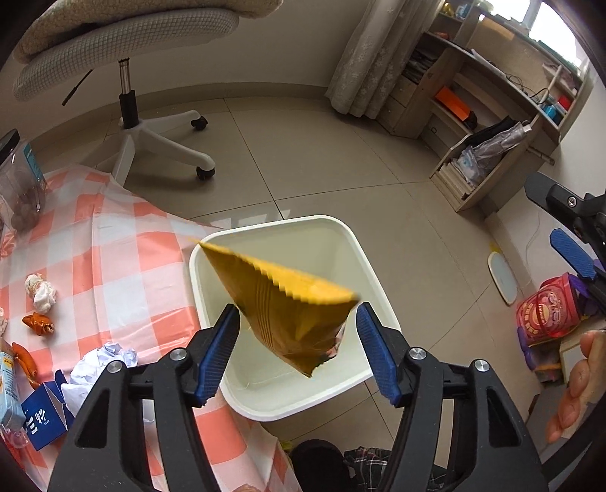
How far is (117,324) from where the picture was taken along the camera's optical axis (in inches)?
7.42

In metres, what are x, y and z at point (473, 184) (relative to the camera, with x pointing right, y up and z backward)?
(0.842, 0.318, -0.858)

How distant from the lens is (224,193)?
651 mm

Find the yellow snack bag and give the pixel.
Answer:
(291, 314)

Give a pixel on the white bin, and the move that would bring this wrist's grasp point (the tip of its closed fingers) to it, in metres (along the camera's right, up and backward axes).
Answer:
(373, 282), offset (0.100, -0.008, -0.169)

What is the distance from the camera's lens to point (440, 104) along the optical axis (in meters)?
0.97

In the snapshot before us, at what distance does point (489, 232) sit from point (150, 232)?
147.7cm

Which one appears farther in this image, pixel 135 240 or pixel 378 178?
pixel 378 178

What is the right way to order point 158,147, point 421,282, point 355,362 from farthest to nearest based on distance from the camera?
point 421,282, point 158,147, point 355,362

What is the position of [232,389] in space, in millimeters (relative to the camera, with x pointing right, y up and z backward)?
(-69, -146, -207)

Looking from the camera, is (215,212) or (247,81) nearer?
(215,212)

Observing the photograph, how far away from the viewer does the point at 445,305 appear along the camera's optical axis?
65.4 cm

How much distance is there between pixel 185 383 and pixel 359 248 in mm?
290

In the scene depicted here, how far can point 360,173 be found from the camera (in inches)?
34.61

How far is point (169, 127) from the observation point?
0.63 meters

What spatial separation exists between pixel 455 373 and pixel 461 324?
0.79 m

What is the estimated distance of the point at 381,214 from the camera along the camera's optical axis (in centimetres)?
78.6

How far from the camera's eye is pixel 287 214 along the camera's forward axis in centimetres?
67.4

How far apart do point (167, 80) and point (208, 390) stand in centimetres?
123.7
